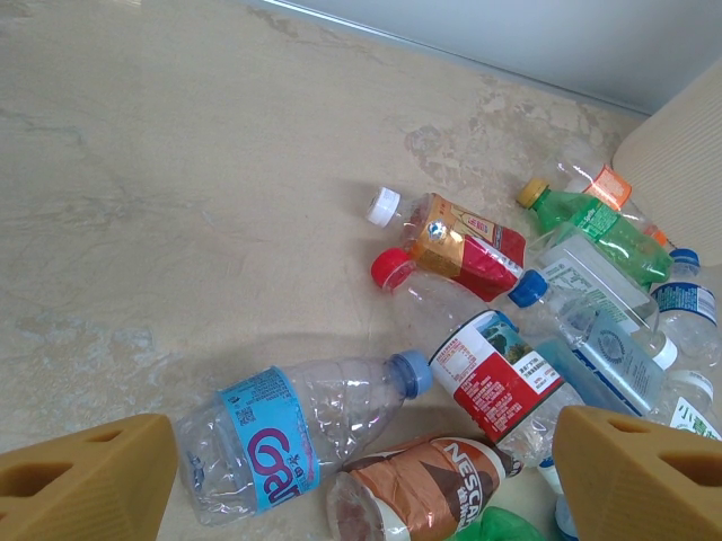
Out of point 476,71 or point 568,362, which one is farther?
point 476,71

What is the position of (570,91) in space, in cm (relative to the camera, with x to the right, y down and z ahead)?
(31.3, -25.7, 63.8)

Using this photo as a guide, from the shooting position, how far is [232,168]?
0.352 m

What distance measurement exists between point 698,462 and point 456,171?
41.2 cm

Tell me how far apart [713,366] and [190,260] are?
480 millimetres

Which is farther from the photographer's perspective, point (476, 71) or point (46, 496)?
point (476, 71)

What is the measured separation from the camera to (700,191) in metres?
0.507

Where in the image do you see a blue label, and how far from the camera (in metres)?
[272, 441], 0.230 metres

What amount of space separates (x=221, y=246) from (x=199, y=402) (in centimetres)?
11.1

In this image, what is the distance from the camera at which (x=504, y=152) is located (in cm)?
50.6

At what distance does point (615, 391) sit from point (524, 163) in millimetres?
273

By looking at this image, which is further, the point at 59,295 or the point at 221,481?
the point at 59,295

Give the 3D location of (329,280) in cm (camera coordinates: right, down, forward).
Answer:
(-2.1, 1.0, 34.4)

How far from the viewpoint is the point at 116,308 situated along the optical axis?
275 millimetres

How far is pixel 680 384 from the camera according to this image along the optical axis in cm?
39.5

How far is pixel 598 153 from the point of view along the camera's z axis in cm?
59.3

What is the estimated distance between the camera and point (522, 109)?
0.562 metres

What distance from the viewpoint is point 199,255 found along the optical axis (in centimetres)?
31.1

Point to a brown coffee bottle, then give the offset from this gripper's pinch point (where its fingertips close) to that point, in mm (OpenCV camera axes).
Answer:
(417, 490), offset (33, 88, 146)
